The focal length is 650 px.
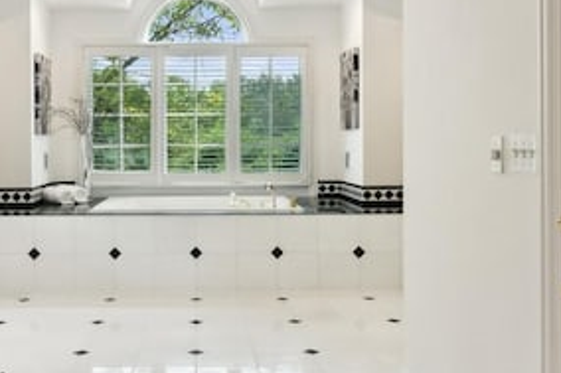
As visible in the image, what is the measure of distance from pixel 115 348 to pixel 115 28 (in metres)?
3.91

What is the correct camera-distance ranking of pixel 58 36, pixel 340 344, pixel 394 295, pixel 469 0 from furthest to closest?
pixel 58 36 > pixel 394 295 > pixel 340 344 > pixel 469 0

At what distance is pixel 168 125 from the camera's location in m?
6.95

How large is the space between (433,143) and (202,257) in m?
2.90

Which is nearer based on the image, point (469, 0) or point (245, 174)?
point (469, 0)

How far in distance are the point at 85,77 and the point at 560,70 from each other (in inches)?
219

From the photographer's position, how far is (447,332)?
280 centimetres

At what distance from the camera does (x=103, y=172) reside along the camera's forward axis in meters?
6.86

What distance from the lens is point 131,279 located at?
5.31 metres

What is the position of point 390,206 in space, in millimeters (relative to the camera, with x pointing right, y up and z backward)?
(950, -165, -6004)

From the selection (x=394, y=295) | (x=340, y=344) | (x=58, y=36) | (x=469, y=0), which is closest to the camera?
(x=469, y=0)

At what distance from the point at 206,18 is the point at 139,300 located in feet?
10.9

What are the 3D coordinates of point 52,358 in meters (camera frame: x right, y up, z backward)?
(-1.33, -1.00, -3.66)

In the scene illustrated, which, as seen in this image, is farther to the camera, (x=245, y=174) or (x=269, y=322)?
(x=245, y=174)

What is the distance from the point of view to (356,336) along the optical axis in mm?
4266

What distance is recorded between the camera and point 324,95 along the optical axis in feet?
22.8

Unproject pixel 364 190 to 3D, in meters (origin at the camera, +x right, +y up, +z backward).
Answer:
(0.73, -0.02, -5.98)

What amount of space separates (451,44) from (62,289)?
383 cm

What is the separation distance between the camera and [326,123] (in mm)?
6967

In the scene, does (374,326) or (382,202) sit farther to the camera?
(382,202)

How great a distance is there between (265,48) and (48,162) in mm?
2601

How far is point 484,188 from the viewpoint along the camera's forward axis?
2.42m

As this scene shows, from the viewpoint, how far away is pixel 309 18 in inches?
271
